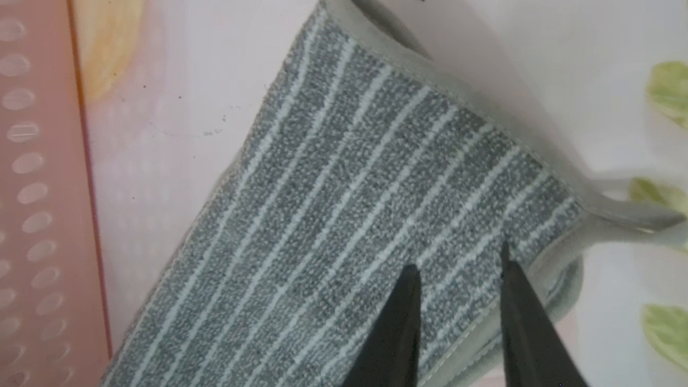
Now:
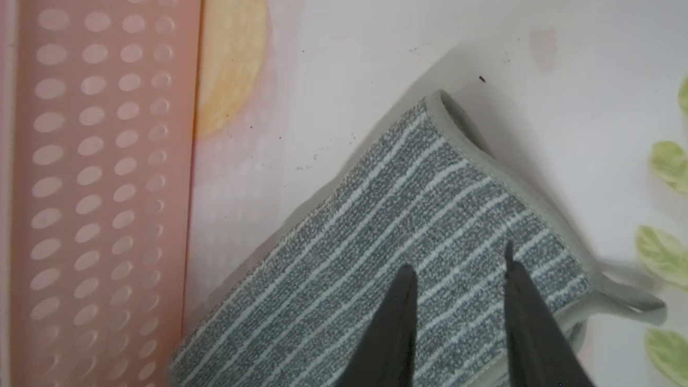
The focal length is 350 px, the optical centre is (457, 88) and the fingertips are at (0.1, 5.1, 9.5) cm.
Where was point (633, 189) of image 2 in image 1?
[627, 128]
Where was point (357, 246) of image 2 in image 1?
[280, 210]
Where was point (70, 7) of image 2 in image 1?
out of view
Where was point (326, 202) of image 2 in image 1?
[235, 163]
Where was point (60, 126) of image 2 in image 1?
out of view
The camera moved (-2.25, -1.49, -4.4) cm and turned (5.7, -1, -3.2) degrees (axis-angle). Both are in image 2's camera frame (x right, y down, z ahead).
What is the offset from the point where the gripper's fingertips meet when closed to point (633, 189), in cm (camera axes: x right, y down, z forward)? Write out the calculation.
Same point in image 1: (627, 128)
Lens distortion: small, but non-square pixels can throw off triangulation
Depth by eye ≈ 15.9 cm
Right of the camera ≈ 8.0 cm
Down from the camera ≈ 4.3 cm
From the fingertips = (right, down, depth) - fingertips = (8.0, 4.3, 15.9) - (0.1, 5.1, 9.5) = (7.9, -0.8, 6.4) cm
Would closing now pinch that exact spot? no
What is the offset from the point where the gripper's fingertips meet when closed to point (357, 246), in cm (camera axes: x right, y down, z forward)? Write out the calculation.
Same point in image 1: (280, 210)
Lens distortion: small
With the camera's turn undone = (280, 210) rotated by (-5.7, 1, 3.2) degrees = (273, 239)
Disparity in x = 273 - 357 = -84 px
Pixels from centre = 273 - 457 = -184 px
Depth = (focal length * move right - pixels from centre * move ahead) / disparity = (350 * (-2.25) - (-184) * (-4.4)) / (-84) = (-787.5 - 809.6) / (-84) = -1597.1 / (-84) = 19.0 cm
Right of the camera ≈ -5.5 cm
Down from the camera ≈ 8.0 cm
From the fingertips = (right, down, depth) - fingertips = (-5.5, 8.0, 19.0) - (0.1, 5.1, 9.5) = (-5.6, 2.9, 9.5) cm
Would closing now pinch that exact spot? no
